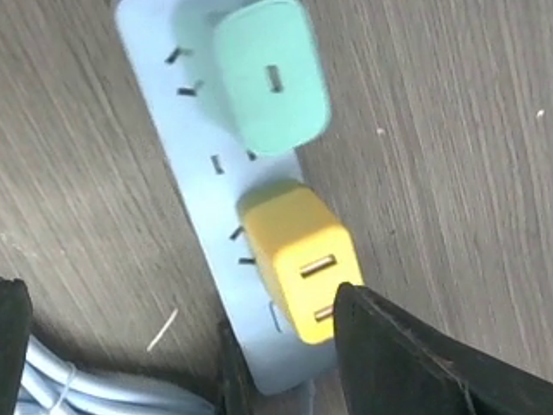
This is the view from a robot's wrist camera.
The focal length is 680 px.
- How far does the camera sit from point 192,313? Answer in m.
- approx. 0.292 metres
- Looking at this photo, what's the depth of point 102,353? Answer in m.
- approx. 0.287 metres
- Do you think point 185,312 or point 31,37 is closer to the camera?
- point 31,37
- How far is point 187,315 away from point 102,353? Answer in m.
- approx. 0.040 metres
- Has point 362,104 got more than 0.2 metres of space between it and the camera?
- yes
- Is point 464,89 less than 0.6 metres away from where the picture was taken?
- yes
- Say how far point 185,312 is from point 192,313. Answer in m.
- approx. 0.003 metres
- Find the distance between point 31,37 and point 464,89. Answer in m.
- approx. 0.172 metres
